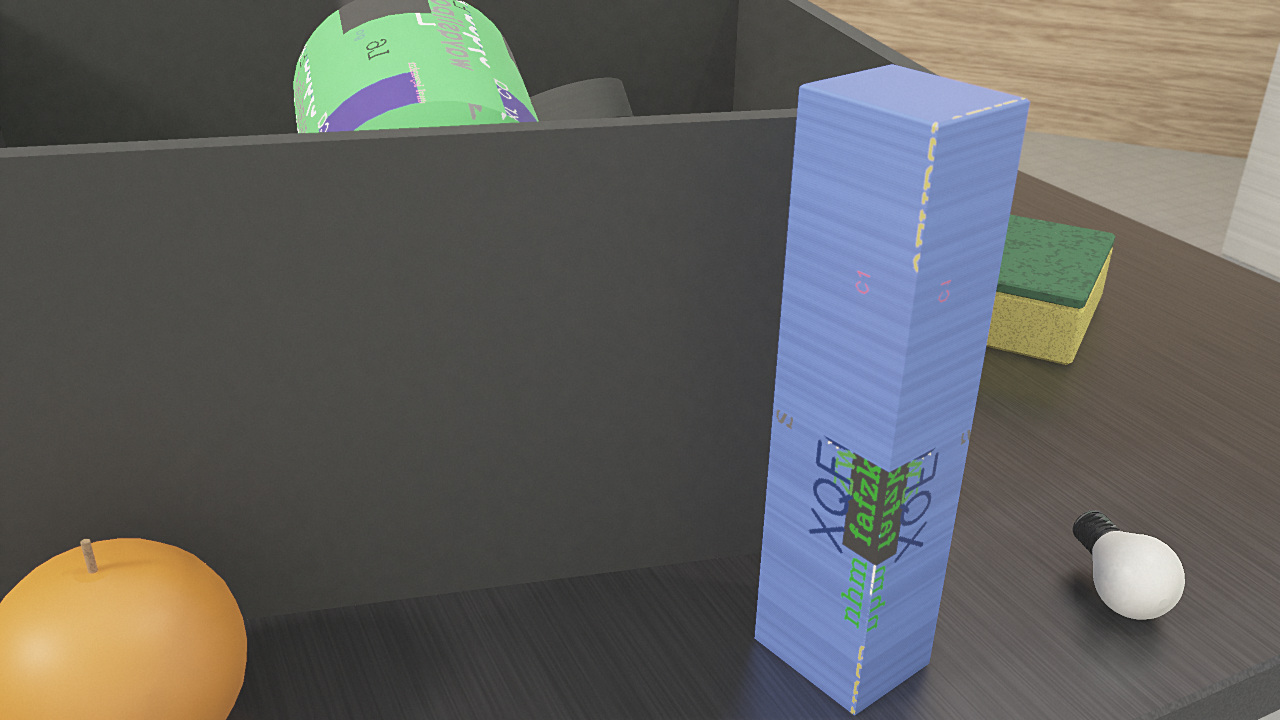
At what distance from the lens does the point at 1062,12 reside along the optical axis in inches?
114.02

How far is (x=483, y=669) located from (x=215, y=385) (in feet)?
0.416

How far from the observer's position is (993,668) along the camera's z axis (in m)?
0.383

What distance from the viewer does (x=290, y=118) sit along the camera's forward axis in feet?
1.862

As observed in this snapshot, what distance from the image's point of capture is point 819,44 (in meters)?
0.486

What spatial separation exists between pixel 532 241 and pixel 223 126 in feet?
0.920

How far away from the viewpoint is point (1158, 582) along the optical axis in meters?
0.388

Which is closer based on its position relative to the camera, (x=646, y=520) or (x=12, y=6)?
(x=646, y=520)

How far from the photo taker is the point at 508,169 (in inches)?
13.50

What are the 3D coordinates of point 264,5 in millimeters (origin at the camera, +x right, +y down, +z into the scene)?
(-178, -168, 540)

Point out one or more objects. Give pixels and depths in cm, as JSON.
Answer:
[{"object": "bulb", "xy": [1130, 568], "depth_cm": 39.1}, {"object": "box", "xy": [879, 366], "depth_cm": 30.9}]

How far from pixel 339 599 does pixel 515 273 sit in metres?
0.138

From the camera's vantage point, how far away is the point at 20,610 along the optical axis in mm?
310

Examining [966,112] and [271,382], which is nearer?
[966,112]

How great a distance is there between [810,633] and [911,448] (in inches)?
3.21

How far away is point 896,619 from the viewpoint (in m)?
0.355

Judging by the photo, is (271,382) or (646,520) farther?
(646,520)

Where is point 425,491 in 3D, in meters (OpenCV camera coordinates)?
(-0.073, 0.045, 0.390)
